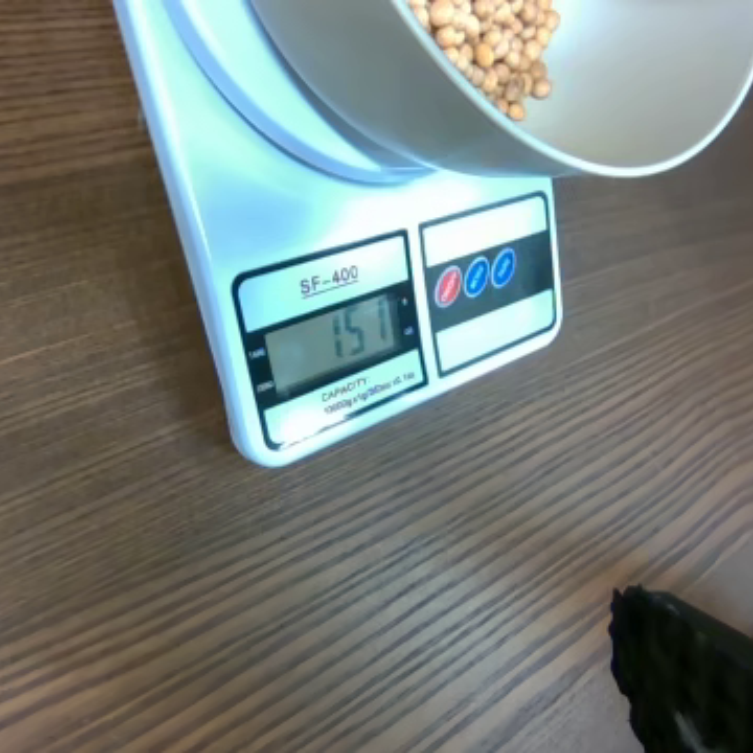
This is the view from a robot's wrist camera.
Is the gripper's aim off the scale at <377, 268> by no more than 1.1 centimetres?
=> no
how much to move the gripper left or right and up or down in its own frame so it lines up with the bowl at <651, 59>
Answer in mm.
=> right: 101 millimetres; up: 69 millimetres
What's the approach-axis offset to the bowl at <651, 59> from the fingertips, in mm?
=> 154 millimetres
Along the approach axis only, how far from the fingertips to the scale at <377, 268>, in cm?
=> 14.2 centimetres
